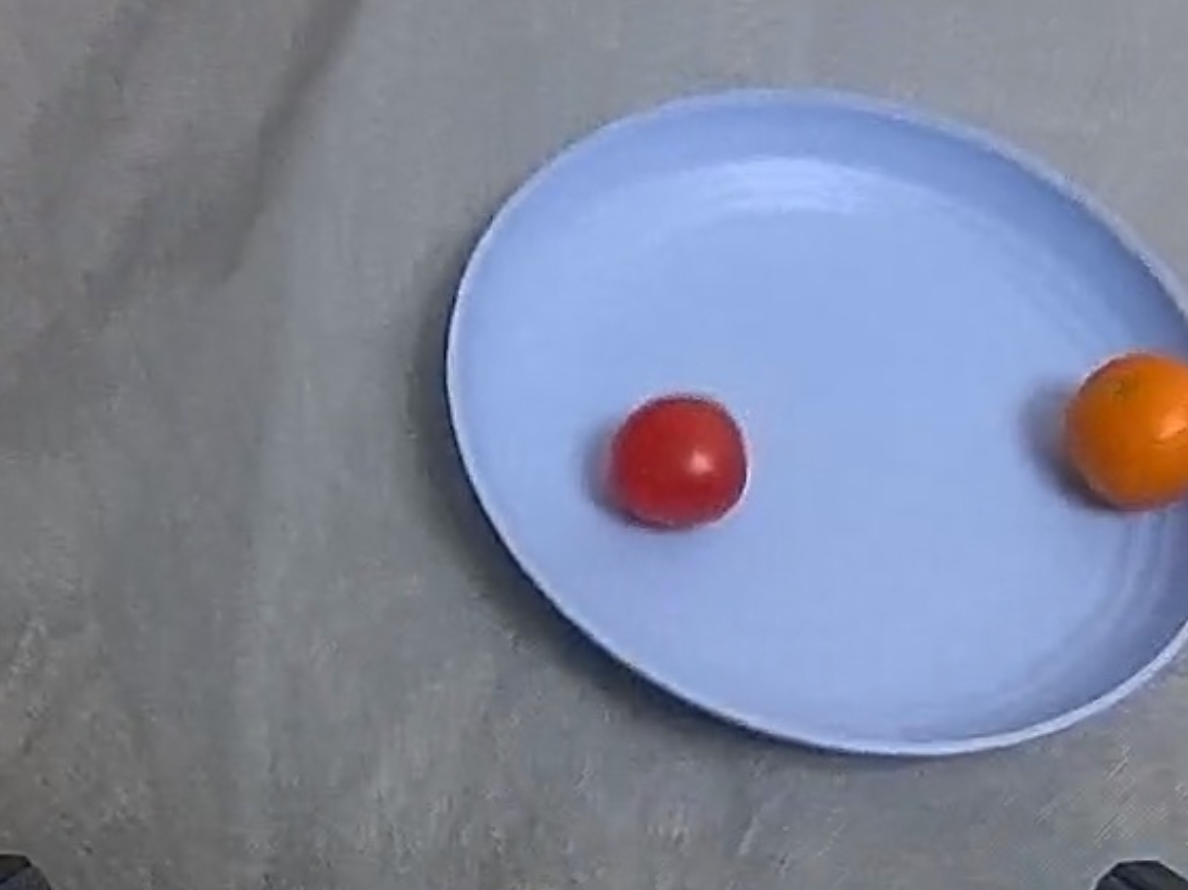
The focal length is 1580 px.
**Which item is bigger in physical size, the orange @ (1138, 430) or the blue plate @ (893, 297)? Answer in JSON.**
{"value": "blue plate"}

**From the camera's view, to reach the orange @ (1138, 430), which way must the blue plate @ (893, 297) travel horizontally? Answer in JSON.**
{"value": "right"}

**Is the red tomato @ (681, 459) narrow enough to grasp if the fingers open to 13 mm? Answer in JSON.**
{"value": false}

